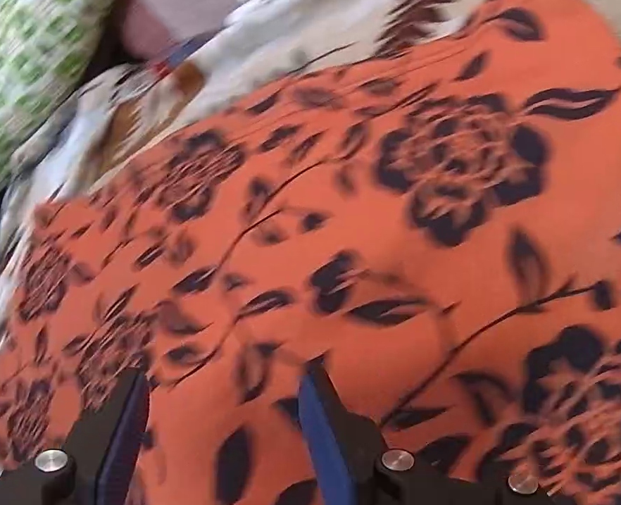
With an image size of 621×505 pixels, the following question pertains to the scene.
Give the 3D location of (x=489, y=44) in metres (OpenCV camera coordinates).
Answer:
(0.095, -0.102, 0.188)

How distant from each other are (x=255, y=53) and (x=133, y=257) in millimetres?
219

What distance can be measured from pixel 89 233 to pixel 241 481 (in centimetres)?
25.3

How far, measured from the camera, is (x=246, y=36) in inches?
14.36

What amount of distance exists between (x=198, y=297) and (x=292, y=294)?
6.2cm

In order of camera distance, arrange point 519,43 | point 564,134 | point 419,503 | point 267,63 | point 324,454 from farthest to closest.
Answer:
point 267,63, point 519,43, point 564,134, point 324,454, point 419,503

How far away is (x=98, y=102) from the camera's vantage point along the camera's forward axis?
0.48 meters

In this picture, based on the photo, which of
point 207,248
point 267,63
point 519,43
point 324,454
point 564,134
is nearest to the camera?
point 324,454

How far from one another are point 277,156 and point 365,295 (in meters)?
0.11

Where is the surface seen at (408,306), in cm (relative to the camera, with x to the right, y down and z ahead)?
(3.7, 1.9, 15.7)

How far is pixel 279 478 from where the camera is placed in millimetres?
142

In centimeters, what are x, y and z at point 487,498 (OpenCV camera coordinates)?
(3.9, 4.9, 7.3)

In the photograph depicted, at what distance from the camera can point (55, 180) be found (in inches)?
19.65

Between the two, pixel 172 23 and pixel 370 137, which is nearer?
pixel 370 137

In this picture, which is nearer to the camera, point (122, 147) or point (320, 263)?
point (320, 263)

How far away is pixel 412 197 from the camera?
179mm

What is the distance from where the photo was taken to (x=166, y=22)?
0.45 meters

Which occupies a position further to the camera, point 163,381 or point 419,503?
point 163,381

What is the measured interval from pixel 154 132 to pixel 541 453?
417 millimetres

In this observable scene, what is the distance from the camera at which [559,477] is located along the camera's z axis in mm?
108

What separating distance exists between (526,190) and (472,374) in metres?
0.07

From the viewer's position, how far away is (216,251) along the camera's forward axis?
8.90 inches

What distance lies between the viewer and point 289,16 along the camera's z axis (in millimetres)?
344
